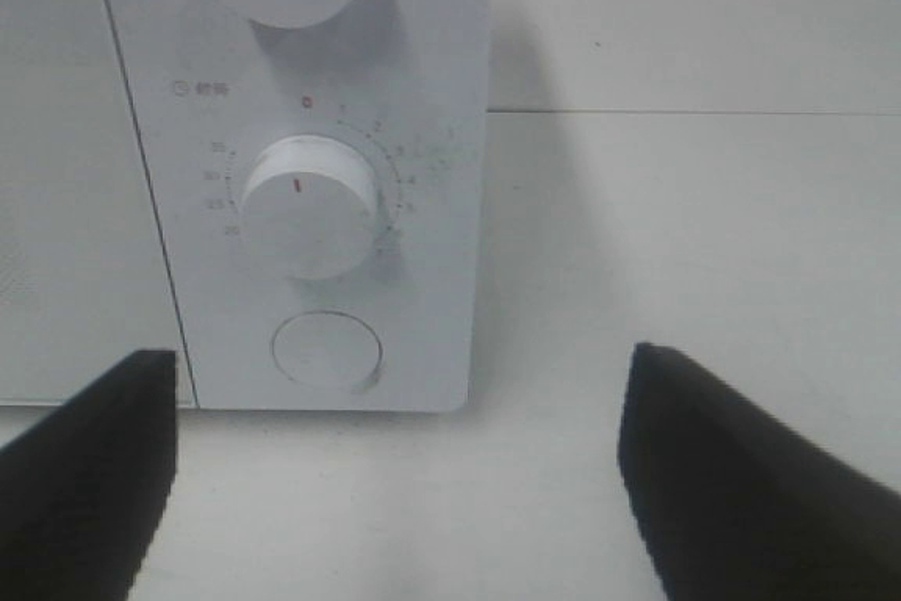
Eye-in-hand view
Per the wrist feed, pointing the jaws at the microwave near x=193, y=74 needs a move up.
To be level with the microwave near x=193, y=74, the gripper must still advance 100 mm.
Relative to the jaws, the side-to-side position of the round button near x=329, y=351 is 21 mm to the left.
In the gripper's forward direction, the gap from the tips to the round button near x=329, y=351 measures 120 mm.
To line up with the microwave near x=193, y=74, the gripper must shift left.
